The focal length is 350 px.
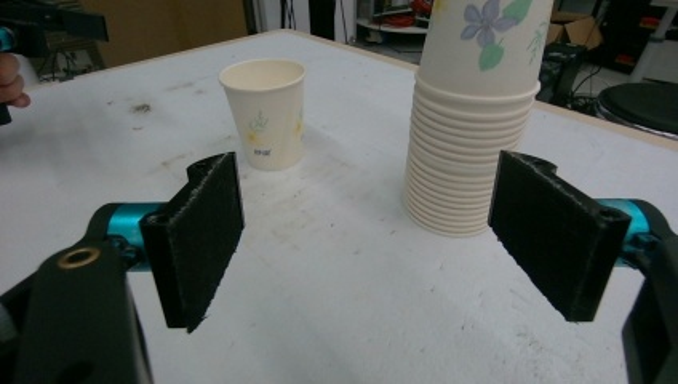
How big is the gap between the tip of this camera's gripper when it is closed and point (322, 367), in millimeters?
106

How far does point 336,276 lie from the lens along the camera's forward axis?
0.727 feet

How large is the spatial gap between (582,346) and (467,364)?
2.53 inches

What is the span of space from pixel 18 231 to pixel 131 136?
0.467 ft

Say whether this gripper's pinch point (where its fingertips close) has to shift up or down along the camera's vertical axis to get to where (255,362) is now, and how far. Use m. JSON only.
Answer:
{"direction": "down", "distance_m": 0.082}

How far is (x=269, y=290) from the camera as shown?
214 millimetres

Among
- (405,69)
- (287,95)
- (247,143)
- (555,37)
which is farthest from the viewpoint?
(555,37)

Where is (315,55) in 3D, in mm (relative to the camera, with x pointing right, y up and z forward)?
(-38, 226, 577)

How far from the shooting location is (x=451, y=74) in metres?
0.19

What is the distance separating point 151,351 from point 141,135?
262 mm

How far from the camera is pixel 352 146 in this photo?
0.34 meters

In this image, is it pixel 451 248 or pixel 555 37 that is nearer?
pixel 451 248

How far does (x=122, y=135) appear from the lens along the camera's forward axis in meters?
0.37

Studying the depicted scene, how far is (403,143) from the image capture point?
0.35 m

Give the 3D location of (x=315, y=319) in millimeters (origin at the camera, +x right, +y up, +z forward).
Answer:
(-13, -73, 198)

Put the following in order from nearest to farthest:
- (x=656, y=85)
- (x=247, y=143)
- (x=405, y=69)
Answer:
(x=247, y=143)
(x=405, y=69)
(x=656, y=85)

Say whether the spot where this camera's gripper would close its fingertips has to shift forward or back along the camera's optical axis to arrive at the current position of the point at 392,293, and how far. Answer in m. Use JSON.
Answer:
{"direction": "forward", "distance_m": 0.098}

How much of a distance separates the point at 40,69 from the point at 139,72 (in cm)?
187.2

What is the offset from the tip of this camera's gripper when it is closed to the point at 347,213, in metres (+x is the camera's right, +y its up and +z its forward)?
(-0.002, -0.010, 0.155)

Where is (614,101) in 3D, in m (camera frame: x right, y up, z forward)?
(0.735, 0.239, 0.917)

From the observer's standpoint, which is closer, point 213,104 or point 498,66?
point 498,66

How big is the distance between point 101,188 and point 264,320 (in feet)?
0.68

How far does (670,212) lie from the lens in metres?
0.26

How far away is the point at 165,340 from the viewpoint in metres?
0.19

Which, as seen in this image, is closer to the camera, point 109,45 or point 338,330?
point 338,330

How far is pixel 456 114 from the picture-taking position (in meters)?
0.20

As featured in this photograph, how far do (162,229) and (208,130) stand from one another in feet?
1.11
